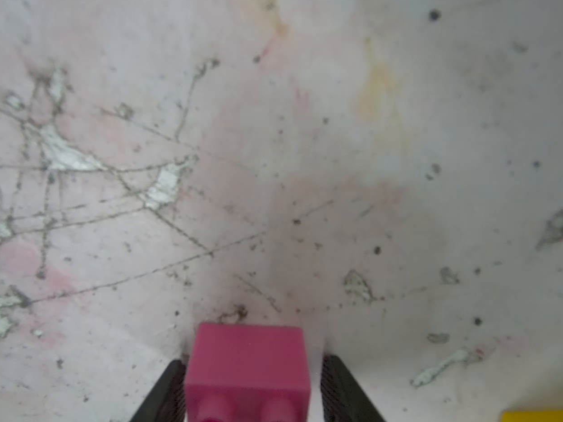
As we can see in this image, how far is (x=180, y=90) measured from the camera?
0.215 ft

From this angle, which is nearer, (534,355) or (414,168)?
(414,168)

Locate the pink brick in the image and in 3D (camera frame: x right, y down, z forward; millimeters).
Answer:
(248, 374), at (-9, 39, 78)

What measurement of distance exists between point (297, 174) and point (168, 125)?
3.3 cm

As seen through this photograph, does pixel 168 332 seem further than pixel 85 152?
Yes

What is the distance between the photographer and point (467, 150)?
75 mm

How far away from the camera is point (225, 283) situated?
3.38 inches

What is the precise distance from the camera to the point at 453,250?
0.280ft

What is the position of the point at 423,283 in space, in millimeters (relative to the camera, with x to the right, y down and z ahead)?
(39, 19, 89)

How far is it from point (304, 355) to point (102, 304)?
0.200 feet

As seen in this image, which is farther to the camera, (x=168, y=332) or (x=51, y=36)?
(x=168, y=332)

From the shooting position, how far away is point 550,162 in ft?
0.25

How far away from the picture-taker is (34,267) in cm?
8.0

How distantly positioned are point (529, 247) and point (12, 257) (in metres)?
0.14

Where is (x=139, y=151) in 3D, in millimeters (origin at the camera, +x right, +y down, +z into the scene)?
(-35, -14, 70)

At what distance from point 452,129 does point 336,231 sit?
1.34 inches

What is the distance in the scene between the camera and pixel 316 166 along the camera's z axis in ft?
0.24

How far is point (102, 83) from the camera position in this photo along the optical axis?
6.4 centimetres
